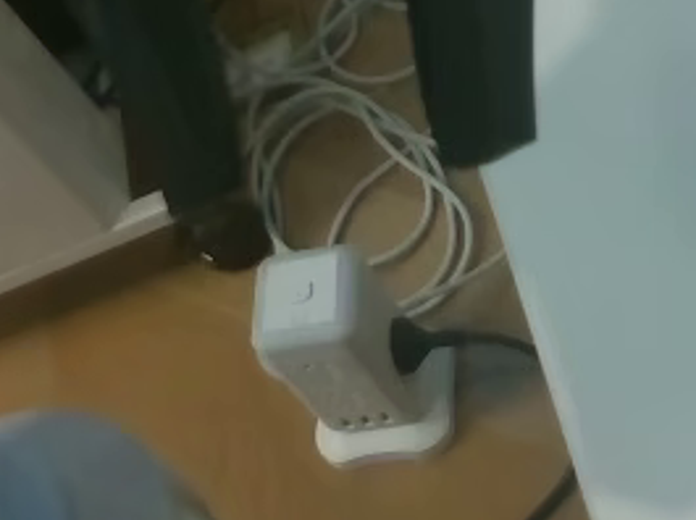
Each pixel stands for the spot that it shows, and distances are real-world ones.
How far does the spot at [439, 261] sit from the spot at [74, 198]?
=> ~0.3 m.
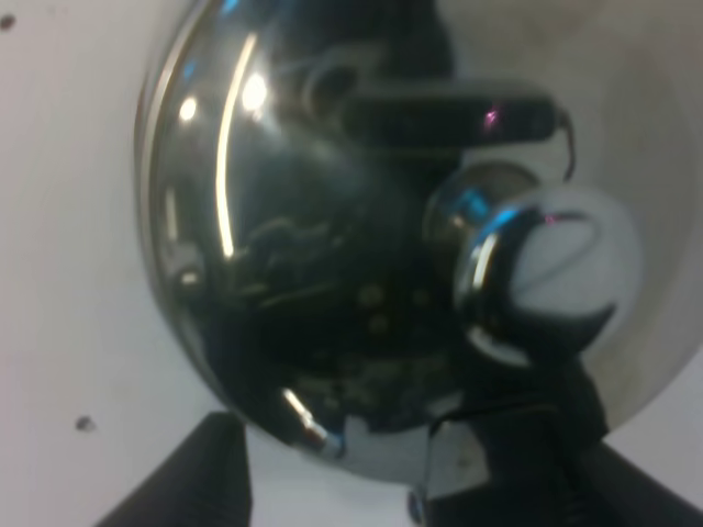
How far does the spot at [4, 458] sit from the spot at [123, 81]?
=> ~0.1 m.
